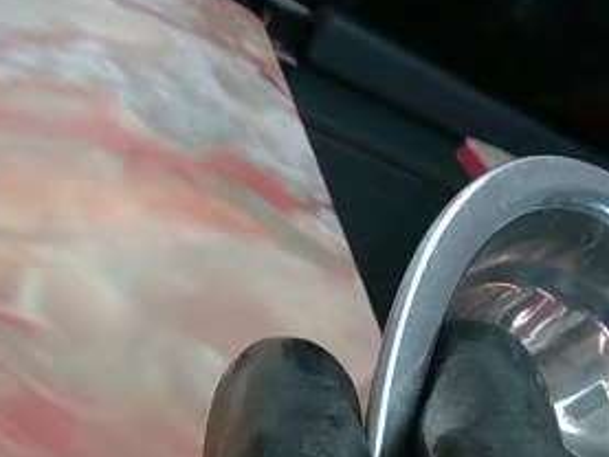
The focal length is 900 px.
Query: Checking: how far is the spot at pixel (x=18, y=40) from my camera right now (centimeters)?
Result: 52.2 centimeters
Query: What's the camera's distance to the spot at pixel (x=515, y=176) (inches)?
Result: 4.9 inches
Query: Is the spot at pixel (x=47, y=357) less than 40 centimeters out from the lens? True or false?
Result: true
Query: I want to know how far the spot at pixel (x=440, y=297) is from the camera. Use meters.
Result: 0.098 meters
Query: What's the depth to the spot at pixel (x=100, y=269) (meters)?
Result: 0.368 meters
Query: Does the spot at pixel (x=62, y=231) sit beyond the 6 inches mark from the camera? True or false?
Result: true
